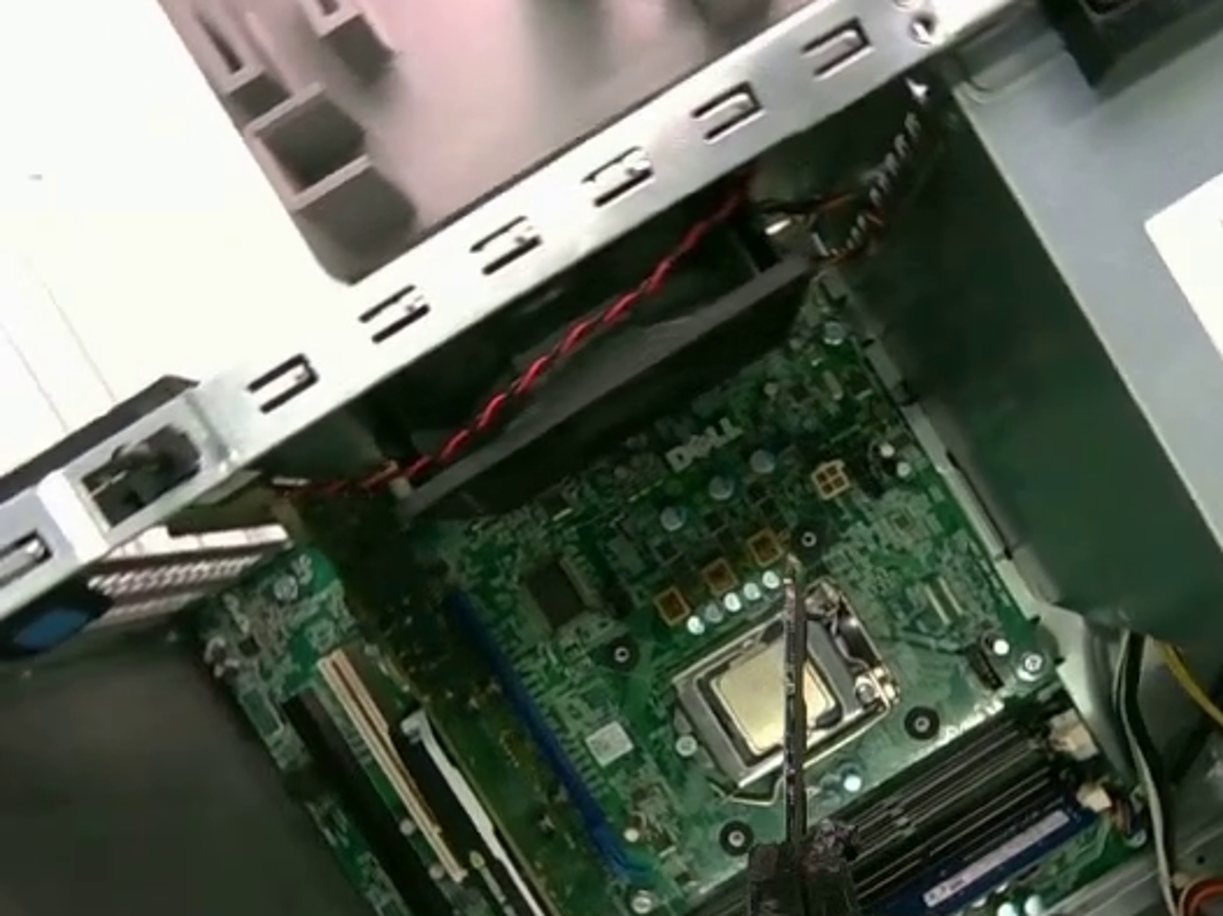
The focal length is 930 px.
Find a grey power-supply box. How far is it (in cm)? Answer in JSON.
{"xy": [1154, 324], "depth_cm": 17.4}
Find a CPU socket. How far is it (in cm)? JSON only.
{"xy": [731, 693], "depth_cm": 31.0}
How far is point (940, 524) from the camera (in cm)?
31.7
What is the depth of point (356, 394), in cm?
15.5
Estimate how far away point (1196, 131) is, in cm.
17.3
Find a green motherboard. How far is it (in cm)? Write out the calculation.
Location: (601, 731)
Endpoints: (346, 869), (1004, 580)
Apparent size = sqrt((1004 - 346)**2 + (869 - 580)**2) = 719 px
True size ~ 24.7 cm
Depth = focal length * true size / apparent size = 930 * 24.7 / 719 = 31.9 cm
